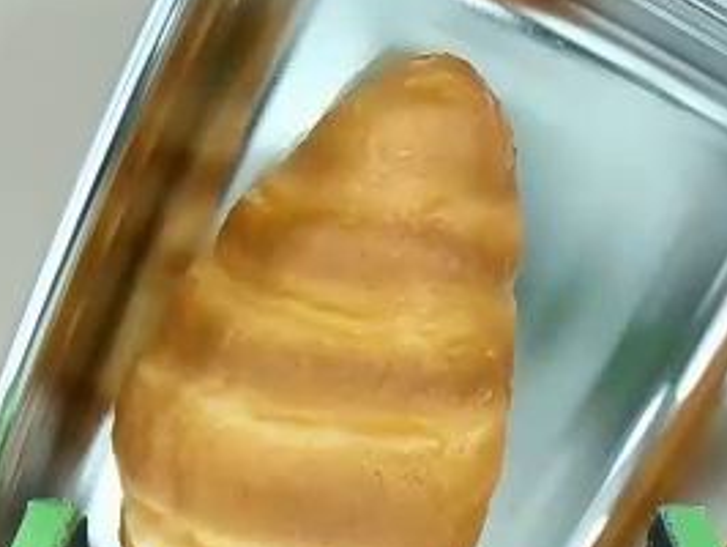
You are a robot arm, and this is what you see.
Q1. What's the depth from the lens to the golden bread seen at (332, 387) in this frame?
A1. 15.4 centimetres

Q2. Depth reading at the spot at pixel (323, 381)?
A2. 15.4 centimetres

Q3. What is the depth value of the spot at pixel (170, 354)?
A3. 16.3 centimetres

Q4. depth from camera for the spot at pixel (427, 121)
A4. 15.6 centimetres

